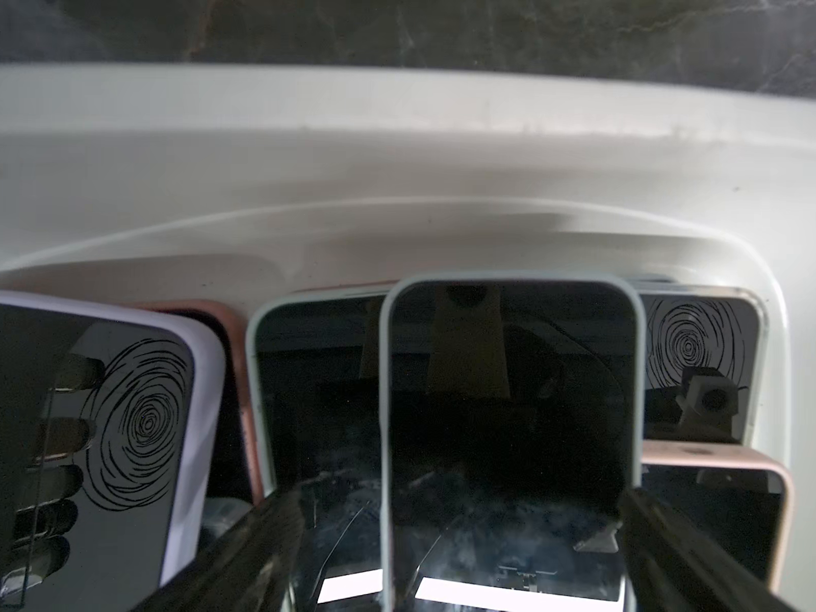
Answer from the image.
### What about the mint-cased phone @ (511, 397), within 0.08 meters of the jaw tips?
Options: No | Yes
Yes

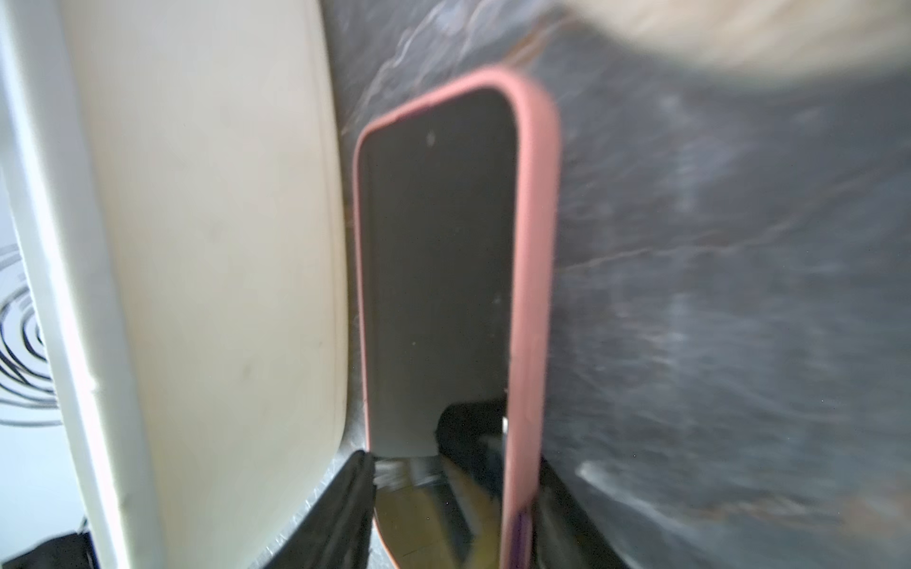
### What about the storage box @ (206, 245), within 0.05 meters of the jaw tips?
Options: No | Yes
No

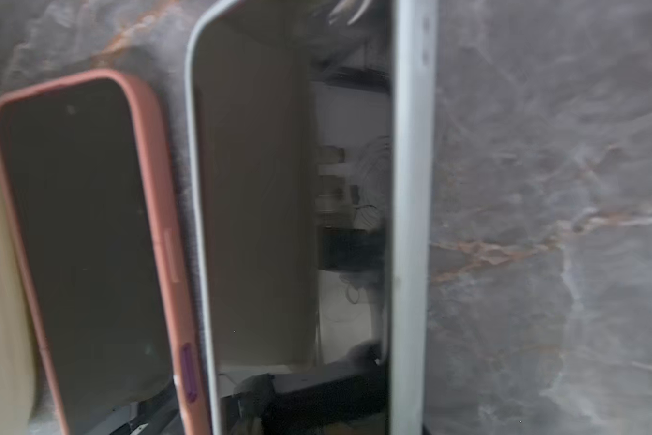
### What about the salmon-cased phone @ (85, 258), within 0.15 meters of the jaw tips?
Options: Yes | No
Yes

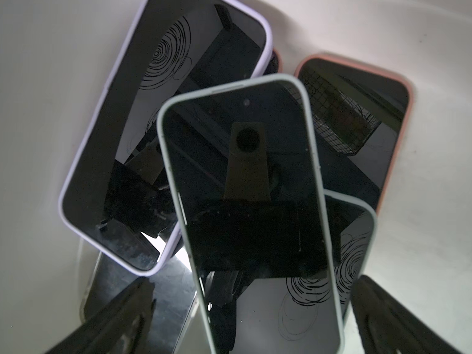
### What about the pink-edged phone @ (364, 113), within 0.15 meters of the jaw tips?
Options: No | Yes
Yes

